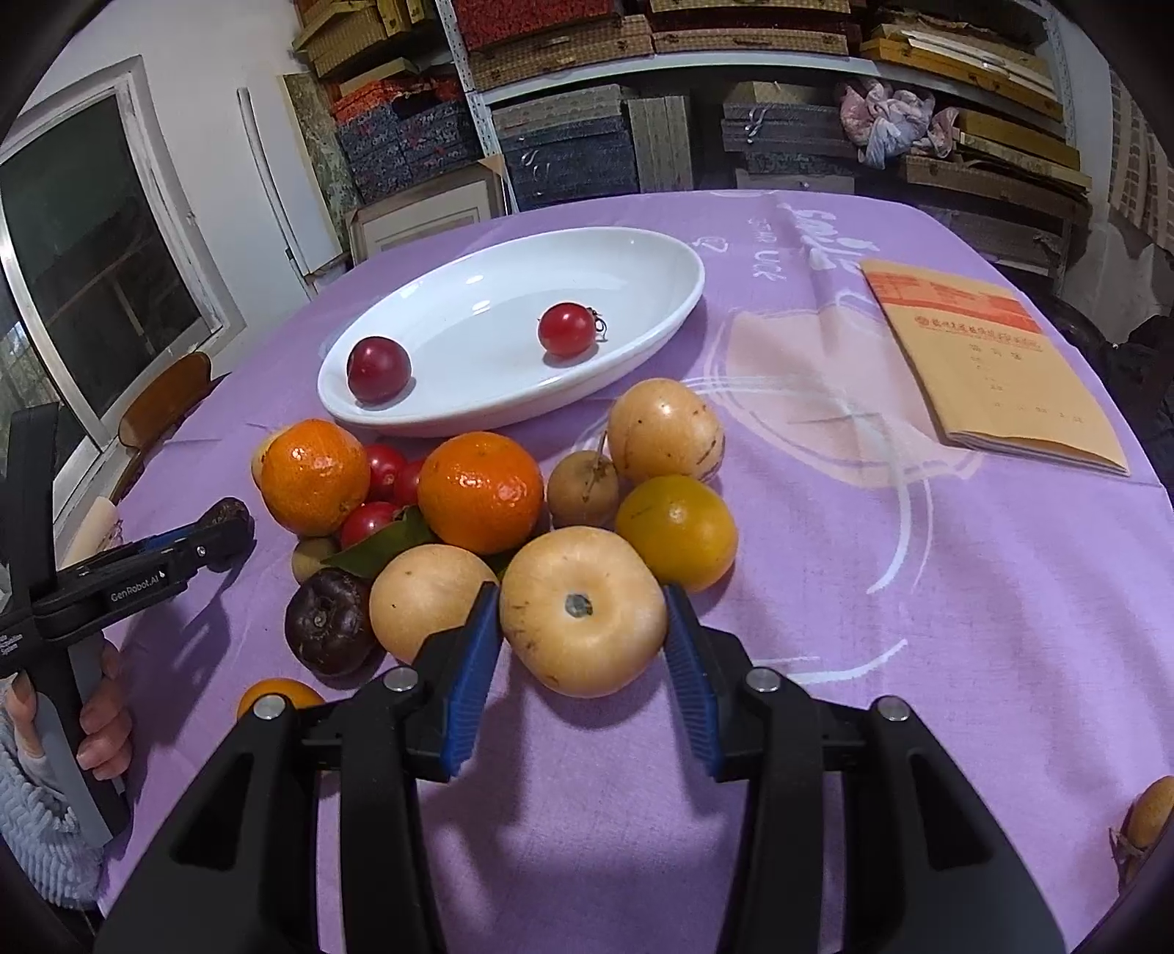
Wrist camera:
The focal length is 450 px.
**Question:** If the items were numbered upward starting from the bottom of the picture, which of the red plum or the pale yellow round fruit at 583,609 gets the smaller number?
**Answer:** the pale yellow round fruit

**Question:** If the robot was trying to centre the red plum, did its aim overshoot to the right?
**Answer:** yes

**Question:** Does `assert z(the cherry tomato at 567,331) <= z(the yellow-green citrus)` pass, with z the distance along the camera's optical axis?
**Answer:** no

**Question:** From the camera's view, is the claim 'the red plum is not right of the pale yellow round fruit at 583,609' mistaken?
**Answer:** no

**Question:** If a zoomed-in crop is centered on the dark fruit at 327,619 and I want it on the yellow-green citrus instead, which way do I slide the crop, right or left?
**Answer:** right

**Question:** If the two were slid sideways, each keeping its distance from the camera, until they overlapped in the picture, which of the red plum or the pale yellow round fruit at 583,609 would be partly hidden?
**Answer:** the red plum

